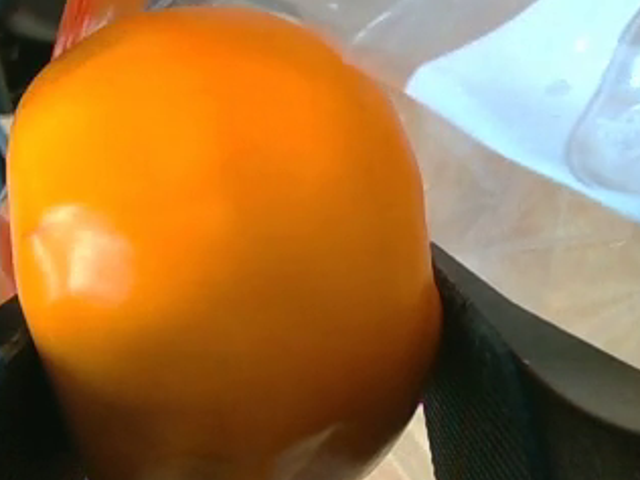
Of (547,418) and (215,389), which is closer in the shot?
(547,418)

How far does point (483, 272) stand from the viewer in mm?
279

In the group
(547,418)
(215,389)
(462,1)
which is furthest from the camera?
(462,1)

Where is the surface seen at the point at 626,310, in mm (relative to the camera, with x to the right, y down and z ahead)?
(98, 22, 262)

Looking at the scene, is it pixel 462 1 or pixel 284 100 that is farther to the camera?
pixel 462 1

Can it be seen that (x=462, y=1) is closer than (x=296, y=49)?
No

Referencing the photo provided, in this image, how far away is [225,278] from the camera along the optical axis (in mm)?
95

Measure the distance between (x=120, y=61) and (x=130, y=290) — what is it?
0.099 feet

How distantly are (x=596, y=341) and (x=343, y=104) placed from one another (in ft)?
0.632

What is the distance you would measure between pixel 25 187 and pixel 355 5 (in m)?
0.203

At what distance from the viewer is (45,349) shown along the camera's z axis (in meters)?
0.094

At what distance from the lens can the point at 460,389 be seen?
0.108 metres

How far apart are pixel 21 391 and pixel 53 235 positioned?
19 mm

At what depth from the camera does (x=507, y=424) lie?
88mm

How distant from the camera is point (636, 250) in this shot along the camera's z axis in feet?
0.849

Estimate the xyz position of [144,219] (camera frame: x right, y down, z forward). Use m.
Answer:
(-0.021, -0.003, 0.094)

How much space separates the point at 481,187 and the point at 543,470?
8.00 inches

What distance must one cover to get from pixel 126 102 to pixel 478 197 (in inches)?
7.68

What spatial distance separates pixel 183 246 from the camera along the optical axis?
9.4cm

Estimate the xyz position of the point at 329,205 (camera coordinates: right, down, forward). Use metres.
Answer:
(0.001, -0.004, 0.099)

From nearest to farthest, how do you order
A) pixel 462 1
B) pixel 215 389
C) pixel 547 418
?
1. pixel 547 418
2. pixel 215 389
3. pixel 462 1

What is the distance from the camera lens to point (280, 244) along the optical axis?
0.097 metres

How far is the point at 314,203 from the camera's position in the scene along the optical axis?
0.099m
